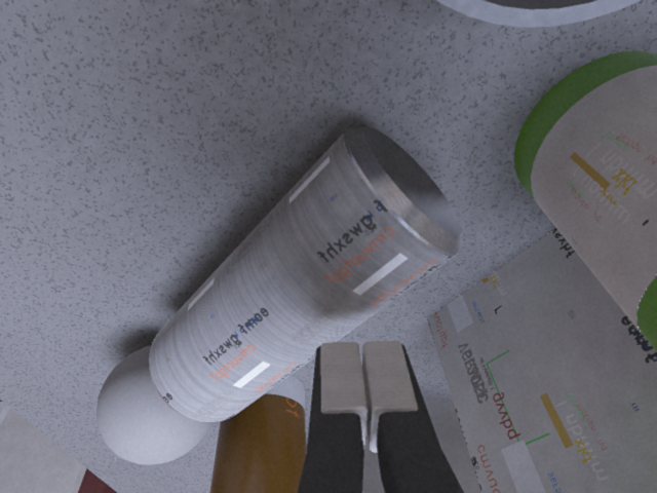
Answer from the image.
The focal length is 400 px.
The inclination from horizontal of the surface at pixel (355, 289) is 4°.
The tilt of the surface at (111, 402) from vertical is 25°.
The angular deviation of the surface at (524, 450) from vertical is 0°.
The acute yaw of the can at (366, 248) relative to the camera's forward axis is 45°.
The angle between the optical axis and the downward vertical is 41°.
